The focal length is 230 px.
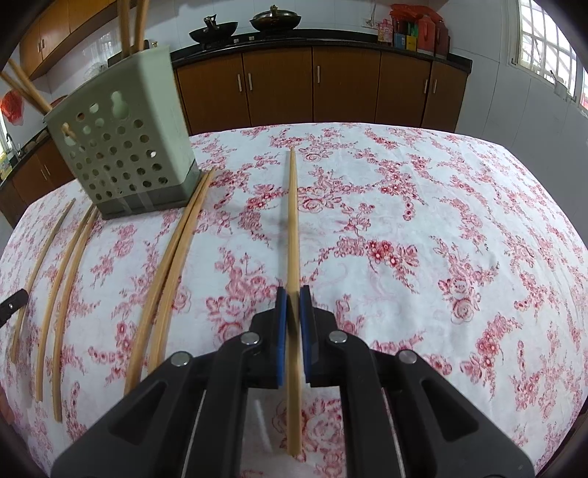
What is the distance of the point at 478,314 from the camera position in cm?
11.1

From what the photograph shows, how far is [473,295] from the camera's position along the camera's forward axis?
12.1cm

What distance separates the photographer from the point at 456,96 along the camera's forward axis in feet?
3.516

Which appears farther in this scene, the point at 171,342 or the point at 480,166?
the point at 480,166

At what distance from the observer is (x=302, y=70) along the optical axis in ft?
3.285

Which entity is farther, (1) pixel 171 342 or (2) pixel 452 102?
(2) pixel 452 102

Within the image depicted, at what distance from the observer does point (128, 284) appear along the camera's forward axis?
138 mm

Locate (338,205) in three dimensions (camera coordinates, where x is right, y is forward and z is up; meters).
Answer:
(0.038, 0.184, 0.029)

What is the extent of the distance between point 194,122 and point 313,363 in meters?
1.451

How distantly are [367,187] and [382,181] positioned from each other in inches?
0.83

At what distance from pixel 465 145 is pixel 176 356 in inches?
18.11

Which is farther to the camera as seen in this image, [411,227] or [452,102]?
[452,102]

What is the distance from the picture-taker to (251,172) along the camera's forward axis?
221 mm

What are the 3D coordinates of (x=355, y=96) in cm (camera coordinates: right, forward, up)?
(38.0, 114.4, 87.6)

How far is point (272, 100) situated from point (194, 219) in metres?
1.242

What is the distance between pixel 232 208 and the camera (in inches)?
7.34

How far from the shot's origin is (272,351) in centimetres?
7.6

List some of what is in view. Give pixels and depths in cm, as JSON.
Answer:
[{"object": "holder", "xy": [124, 135], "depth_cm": 12.8}, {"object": "chopstick", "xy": [293, 220], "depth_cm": 17.1}]
